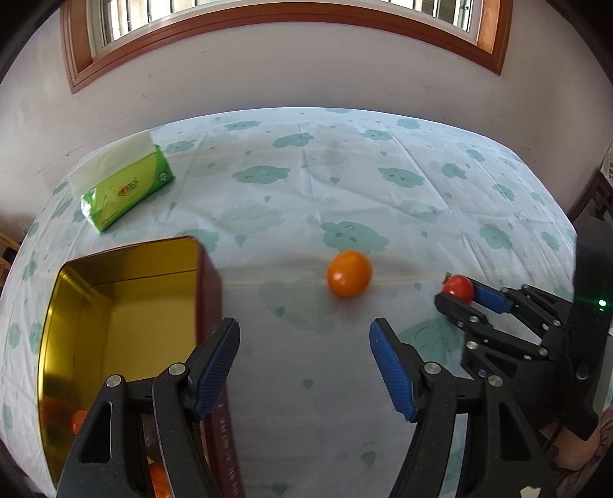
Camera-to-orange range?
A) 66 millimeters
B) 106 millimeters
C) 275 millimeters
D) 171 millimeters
D
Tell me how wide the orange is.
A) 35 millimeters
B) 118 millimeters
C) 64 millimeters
A
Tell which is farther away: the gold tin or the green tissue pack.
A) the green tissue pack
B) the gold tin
A
